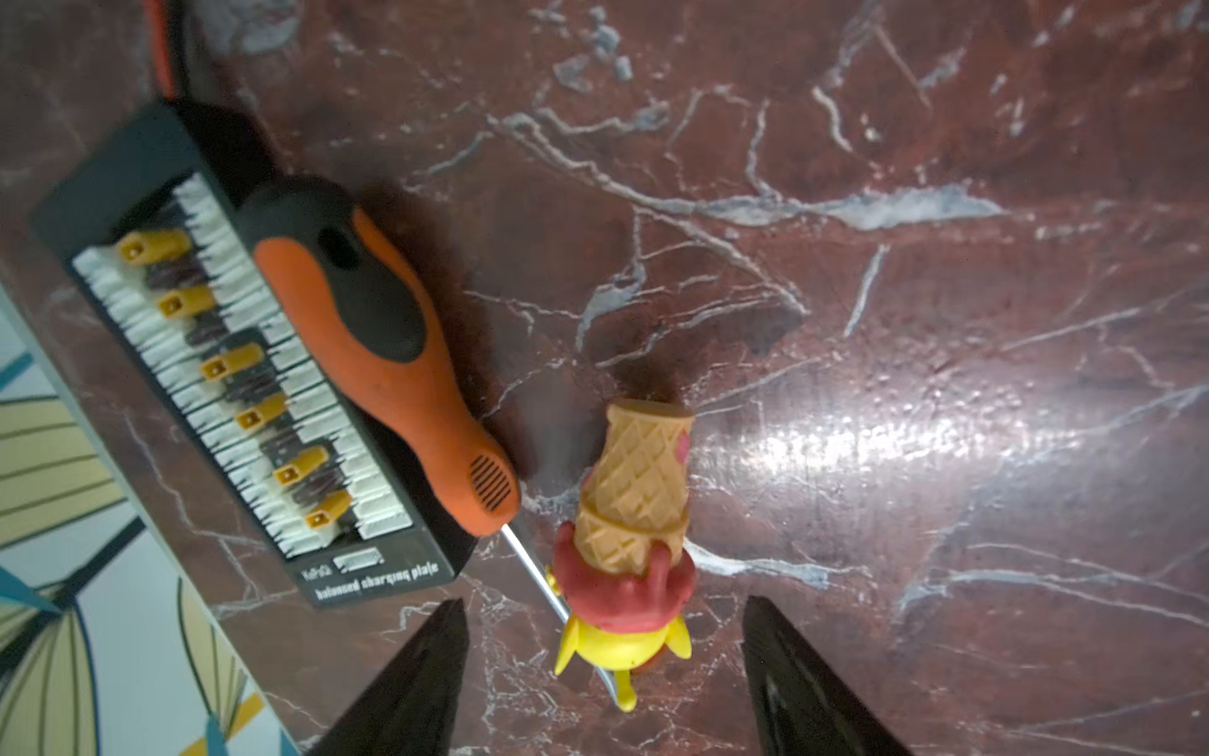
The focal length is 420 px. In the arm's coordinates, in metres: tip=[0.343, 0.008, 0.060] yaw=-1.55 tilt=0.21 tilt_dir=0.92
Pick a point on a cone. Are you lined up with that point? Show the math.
Cone: pixel (635, 489)
Spot straight below the gripper: (609, 585)
Error right in the image: about 0.005 m
Error up in the image: about 0.019 m
Image right, in the arm's axes = (cos(yaw), sin(yaw)) = (cos(-1.55), sin(-1.55)) = (0.021, -1.000)
Image up, in the arm's axes = (-sin(yaw), cos(yaw)) = (1.000, 0.021)
Move = error right * image right + error up * image up = 0.005 * (0.021, -1.000) + 0.019 * (1.000, 0.021) = (0.019, -0.005) m
New position = tip + move = (0.343, 0.008) + (0.019, -0.005) = (0.362, 0.003) m
Distance to move = sqrt(0.019^2 + (-0.005)^2) = 0.01965 m
Lined up (within 0.02 m)? 0.01965 < 0.02, so yes
